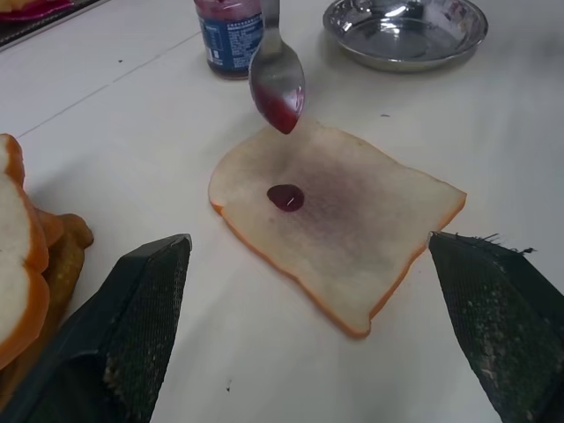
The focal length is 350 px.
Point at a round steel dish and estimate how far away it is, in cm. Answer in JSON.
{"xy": [405, 29], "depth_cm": 33.0}
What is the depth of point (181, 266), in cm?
9.3
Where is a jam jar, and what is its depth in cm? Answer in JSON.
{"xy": [227, 37], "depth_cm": 27.8}
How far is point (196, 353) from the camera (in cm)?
16.7
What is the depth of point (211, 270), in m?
0.195
